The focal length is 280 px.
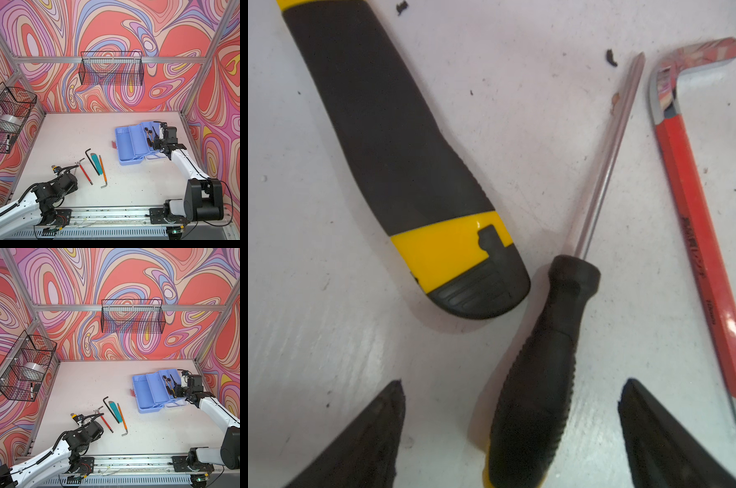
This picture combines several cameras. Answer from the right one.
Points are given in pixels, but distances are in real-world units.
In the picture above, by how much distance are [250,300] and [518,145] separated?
4.76 inches

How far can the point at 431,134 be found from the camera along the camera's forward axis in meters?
0.105

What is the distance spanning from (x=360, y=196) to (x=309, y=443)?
3.58 inches

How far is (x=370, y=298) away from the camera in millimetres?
115

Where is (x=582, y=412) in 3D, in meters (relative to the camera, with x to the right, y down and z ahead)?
(0.041, 0.070, 0.121)

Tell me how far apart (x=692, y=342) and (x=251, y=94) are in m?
0.214

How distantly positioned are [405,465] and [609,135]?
15.9 cm

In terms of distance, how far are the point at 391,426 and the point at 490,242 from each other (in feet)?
0.211

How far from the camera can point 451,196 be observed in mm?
102

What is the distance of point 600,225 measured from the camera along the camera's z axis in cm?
12.6

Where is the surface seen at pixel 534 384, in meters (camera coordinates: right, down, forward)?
(0.016, 0.047, 0.098)

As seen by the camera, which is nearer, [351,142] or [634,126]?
[351,142]

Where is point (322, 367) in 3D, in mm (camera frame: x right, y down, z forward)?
(-65, 45, 113)

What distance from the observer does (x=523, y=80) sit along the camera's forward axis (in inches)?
4.91

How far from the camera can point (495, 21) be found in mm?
124

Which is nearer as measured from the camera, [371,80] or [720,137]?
[371,80]

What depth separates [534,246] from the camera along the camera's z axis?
0.401ft

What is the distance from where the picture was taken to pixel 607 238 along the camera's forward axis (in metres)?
0.125

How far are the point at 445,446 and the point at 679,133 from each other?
6.39 inches

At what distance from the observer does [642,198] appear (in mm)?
128

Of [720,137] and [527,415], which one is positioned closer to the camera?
[527,415]
